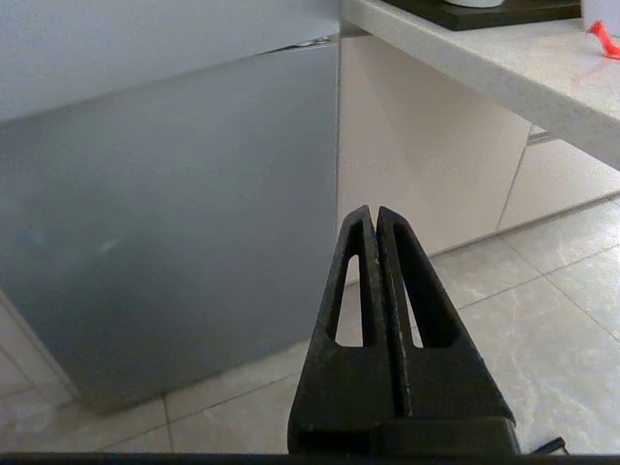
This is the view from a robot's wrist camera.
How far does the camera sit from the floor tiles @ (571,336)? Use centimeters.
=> 113.1
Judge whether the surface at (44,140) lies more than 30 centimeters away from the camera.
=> Yes
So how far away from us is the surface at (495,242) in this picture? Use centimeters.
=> 137.7
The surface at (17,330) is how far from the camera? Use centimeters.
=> 81.7
